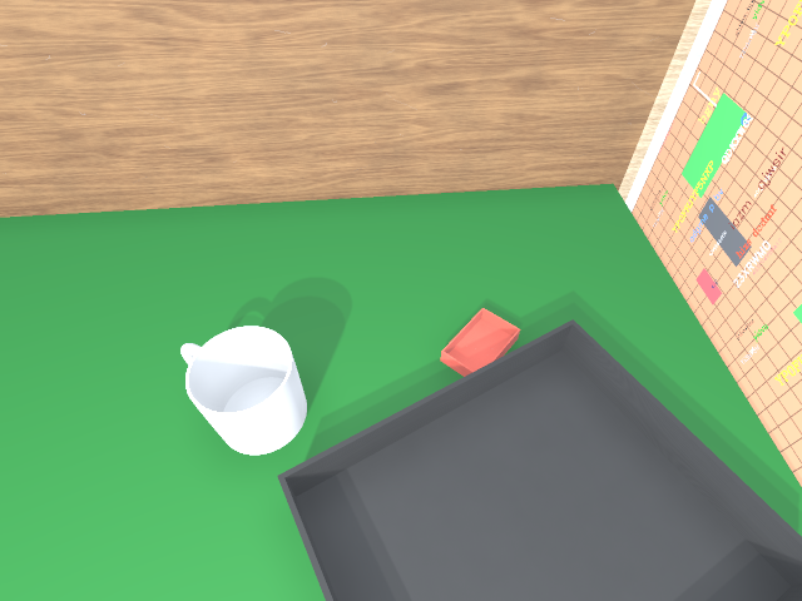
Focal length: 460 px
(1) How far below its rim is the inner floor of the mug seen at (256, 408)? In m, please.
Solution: 0.08
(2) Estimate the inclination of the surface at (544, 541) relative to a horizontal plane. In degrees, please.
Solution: 0
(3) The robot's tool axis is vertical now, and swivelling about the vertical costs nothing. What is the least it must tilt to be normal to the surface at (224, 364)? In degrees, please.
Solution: 89
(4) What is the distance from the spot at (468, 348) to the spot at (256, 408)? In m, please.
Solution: 0.22
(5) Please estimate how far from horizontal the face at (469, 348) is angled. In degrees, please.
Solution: 0
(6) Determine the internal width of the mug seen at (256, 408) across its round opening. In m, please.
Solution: 0.08
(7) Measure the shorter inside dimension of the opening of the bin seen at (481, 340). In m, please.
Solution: 0.04
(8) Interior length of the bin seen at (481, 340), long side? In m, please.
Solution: 0.07
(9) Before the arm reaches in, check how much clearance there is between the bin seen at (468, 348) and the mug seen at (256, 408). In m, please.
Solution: 0.14
